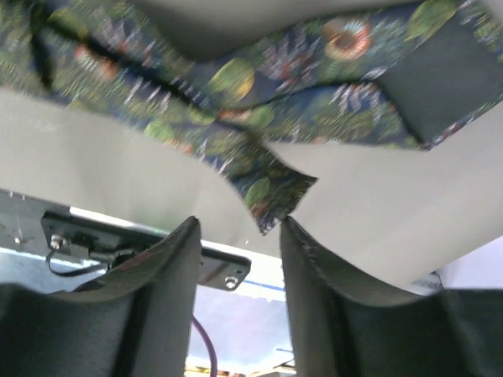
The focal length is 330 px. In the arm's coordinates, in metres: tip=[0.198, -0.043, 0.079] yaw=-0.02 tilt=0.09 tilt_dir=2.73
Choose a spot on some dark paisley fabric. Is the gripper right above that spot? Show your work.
Dark paisley fabric: at (81, 49)
Where the gripper would land: (250, 135)
Offset right in the picture: about -0.083 m
Offset up in the picture: about 0.046 m
Picture right, in the arm's axes = (cos(yaw), sin(yaw)) = (cos(-0.02), sin(-0.02)) = (1.000, -0.020)
Picture up, in the arm's axes = (-sin(yaw), cos(yaw)) = (0.020, 1.000)
Move = offset right * picture right + offset up * picture up = -0.083 * (1.000, -0.020) + 0.046 * (0.020, 1.000) = (-0.082, 0.048) m
Target = tip + move = (0.198, -0.043) + (-0.082, 0.048) = (0.116, 0.005) m
Distance to move = sqrt((-0.082)^2 + 0.048^2) = 0.095 m
Lined up (within 0.02 m)? 0.095 >= 0.02, so no
